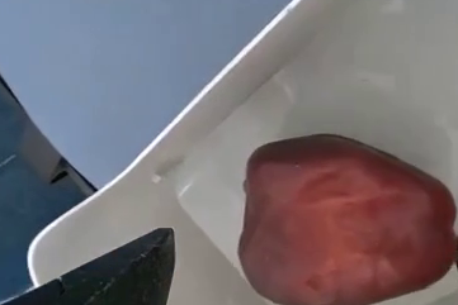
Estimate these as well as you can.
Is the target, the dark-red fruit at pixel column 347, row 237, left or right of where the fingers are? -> For the dark-red fruit at pixel column 347, row 237, it's right.
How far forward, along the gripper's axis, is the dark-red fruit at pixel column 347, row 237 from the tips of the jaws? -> 12 mm more.
